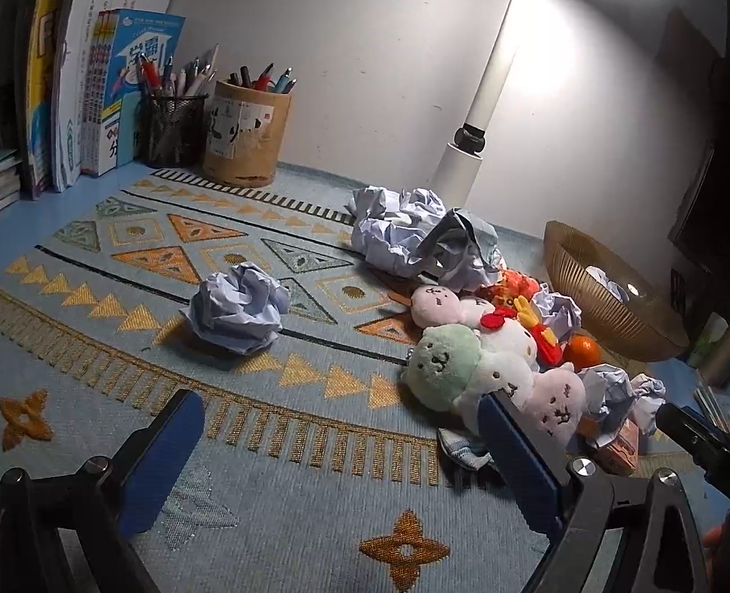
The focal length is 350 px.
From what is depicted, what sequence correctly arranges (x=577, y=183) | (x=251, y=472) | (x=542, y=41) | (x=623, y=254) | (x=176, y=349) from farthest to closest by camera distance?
1. (x=623, y=254)
2. (x=577, y=183)
3. (x=542, y=41)
4. (x=176, y=349)
5. (x=251, y=472)

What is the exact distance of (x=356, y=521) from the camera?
0.444 ft

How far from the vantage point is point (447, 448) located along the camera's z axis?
6.85 inches

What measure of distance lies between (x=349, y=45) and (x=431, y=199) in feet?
0.770

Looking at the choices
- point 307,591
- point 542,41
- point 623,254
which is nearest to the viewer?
point 307,591

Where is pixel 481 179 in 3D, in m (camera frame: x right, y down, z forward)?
(0.166, -0.163, 0.447)

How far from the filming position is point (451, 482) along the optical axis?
0.544ft

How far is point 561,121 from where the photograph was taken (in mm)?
385

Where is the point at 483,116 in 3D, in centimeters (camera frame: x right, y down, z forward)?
(13.7, -20.1, 33.5)

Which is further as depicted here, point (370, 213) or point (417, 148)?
point (417, 148)

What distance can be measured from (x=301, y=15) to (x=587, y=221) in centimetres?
51.9

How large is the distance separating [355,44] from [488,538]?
50.0cm

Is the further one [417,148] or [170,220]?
[417,148]

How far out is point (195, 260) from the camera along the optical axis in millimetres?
247

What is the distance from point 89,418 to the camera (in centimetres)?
12.2

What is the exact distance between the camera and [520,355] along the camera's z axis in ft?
0.684

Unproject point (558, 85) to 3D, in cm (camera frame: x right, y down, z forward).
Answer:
(27.4, -28.8, 35.5)

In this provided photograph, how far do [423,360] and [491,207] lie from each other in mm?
353

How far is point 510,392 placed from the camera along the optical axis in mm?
174

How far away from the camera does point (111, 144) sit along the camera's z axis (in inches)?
12.11

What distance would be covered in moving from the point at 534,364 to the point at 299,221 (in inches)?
10.30

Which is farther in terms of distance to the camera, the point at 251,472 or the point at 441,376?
the point at 441,376

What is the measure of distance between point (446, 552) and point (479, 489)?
0.149 ft
